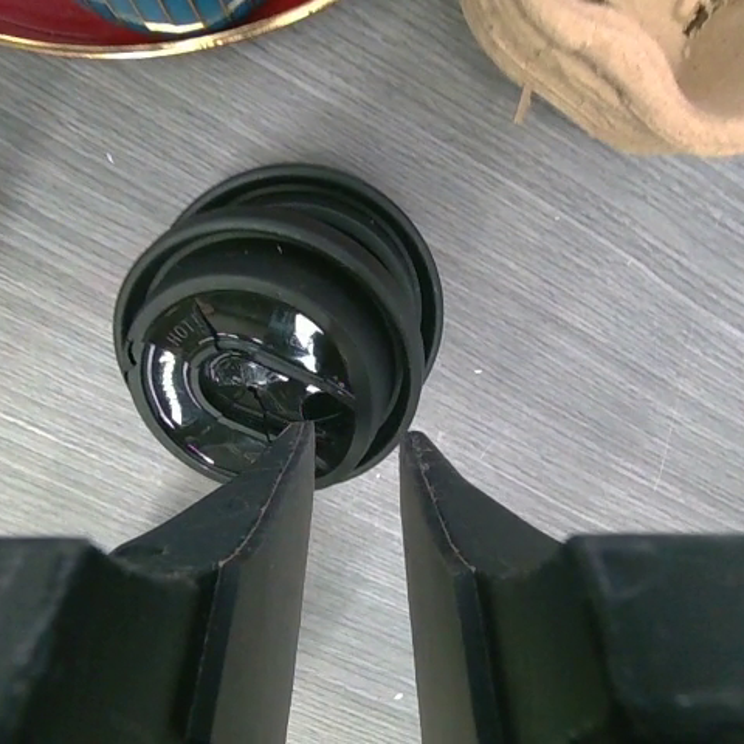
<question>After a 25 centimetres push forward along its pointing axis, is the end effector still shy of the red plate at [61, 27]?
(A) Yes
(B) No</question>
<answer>(B)</answer>
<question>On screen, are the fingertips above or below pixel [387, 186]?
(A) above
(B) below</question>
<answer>(B)</answer>
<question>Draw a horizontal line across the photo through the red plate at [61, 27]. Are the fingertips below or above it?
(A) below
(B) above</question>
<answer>(A)</answer>
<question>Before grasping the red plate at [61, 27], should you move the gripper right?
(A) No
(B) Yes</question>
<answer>(A)</answer>
